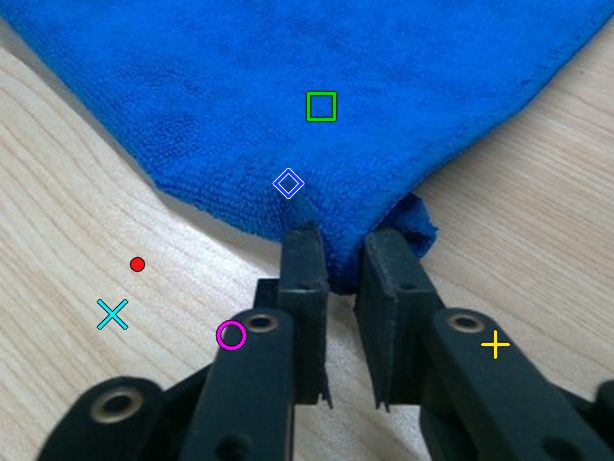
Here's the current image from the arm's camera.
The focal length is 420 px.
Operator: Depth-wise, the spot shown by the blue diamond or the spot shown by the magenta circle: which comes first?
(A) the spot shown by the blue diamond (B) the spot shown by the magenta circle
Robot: (B)
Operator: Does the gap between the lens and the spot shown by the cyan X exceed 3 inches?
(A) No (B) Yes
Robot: (B)
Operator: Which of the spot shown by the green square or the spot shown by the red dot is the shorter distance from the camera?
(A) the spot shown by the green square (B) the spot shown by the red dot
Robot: (B)
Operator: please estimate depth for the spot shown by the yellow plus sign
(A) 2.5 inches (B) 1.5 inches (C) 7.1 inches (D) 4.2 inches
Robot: (A)
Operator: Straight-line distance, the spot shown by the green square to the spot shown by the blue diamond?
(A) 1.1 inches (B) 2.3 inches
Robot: (B)
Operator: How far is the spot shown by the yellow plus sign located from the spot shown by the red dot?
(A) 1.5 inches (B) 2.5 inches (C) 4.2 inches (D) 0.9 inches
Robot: (C)
